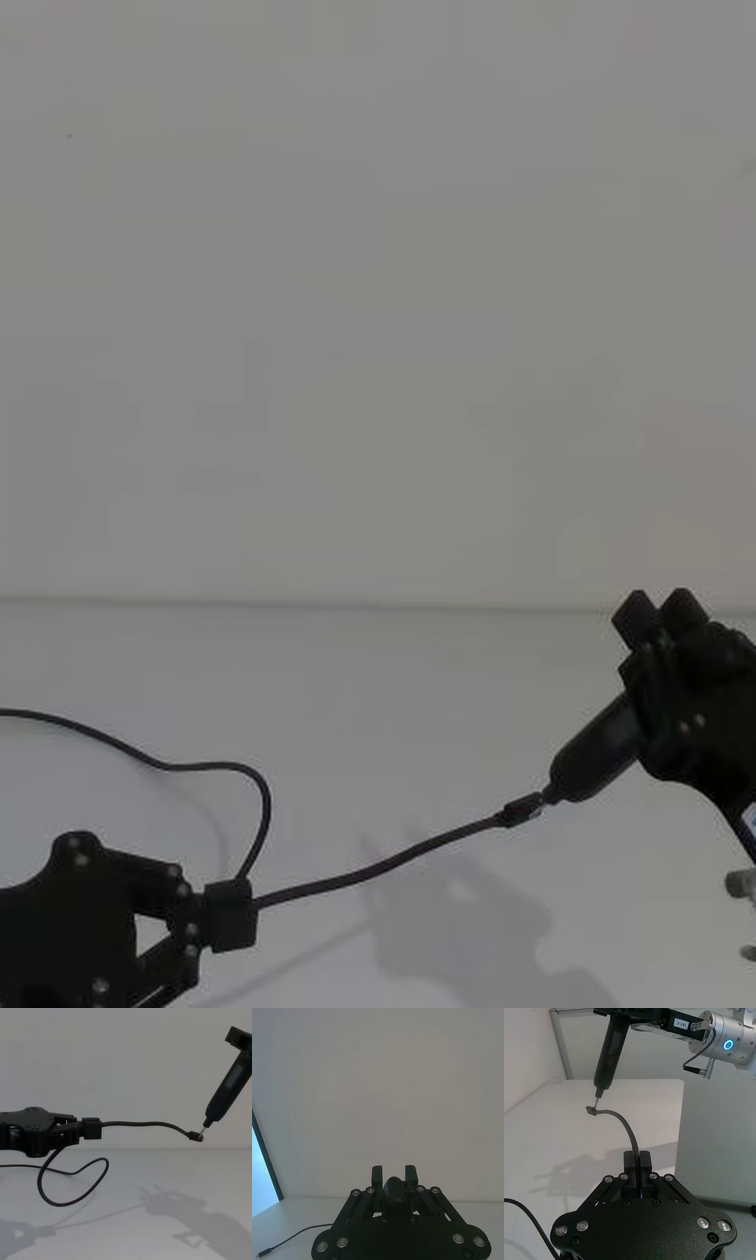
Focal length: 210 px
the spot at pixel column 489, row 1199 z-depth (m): 0.542
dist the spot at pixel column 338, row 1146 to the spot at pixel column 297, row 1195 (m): 0.358
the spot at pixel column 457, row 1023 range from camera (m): 0.466
